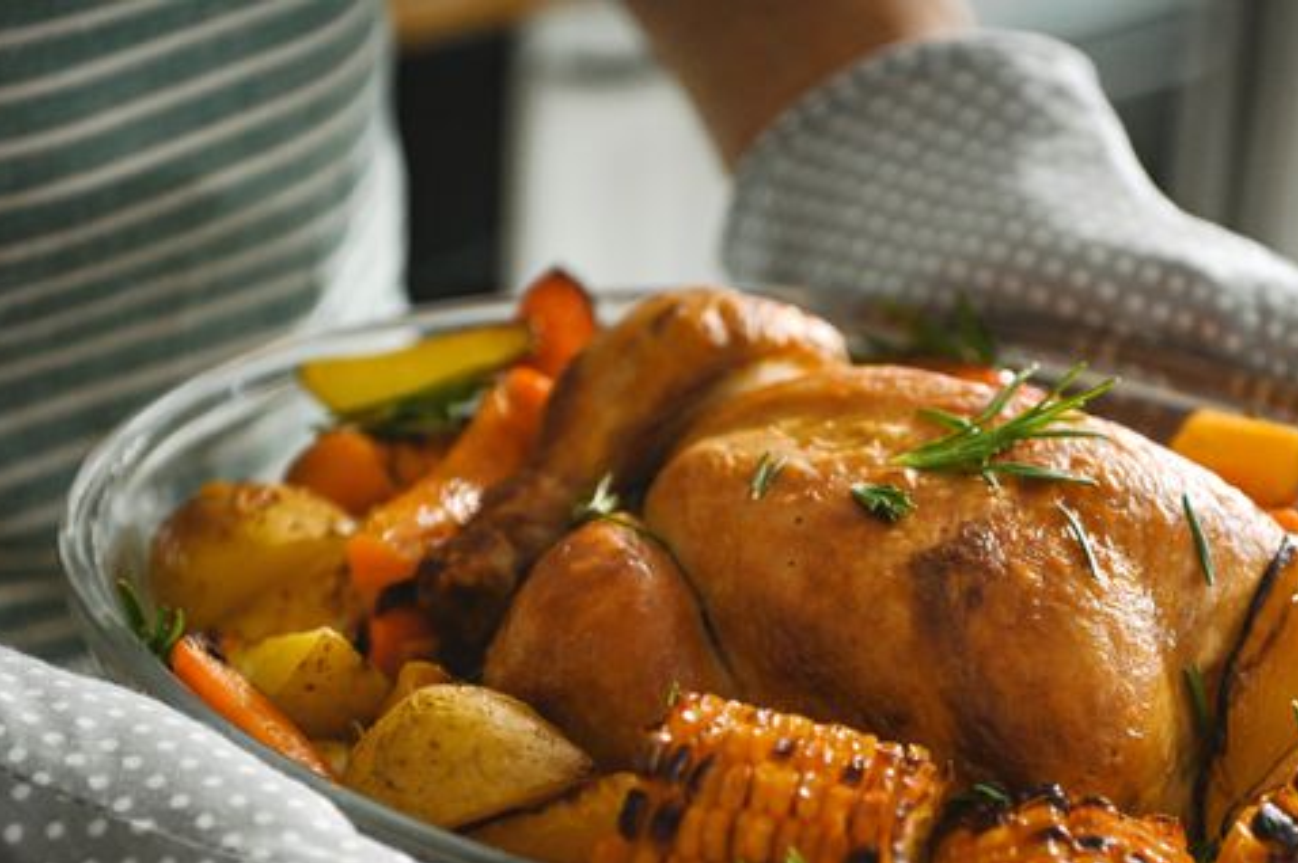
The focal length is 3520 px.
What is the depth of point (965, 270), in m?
0.888
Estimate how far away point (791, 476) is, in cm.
71.5
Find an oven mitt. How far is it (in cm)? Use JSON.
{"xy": [1068, 237], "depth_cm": 87.8}
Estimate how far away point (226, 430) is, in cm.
84.7
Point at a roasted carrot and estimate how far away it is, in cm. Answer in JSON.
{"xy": [449, 484], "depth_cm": 79.6}
